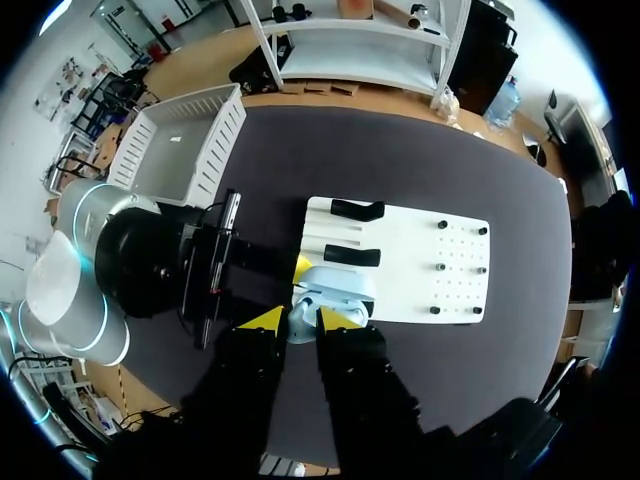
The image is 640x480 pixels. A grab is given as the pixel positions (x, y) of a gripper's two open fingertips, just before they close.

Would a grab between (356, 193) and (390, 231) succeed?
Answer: Yes

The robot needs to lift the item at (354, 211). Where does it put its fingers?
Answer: [[354, 228], [357, 198]]

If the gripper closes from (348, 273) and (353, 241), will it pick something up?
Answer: Yes

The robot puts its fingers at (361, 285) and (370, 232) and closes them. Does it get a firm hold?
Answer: Yes

